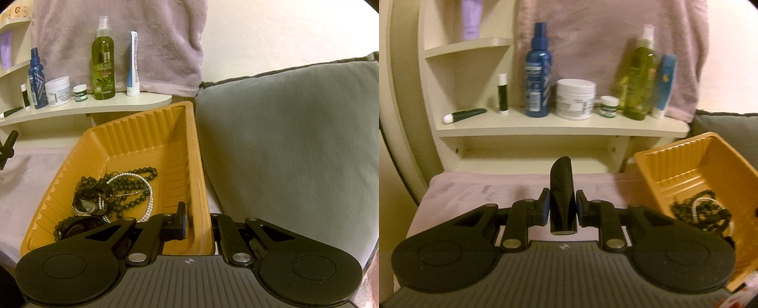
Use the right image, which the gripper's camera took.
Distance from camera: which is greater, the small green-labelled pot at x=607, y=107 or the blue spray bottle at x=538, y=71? The small green-labelled pot
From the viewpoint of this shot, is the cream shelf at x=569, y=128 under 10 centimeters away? Nope
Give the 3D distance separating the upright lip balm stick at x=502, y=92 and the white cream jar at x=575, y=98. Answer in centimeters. Approx. 11 centimeters
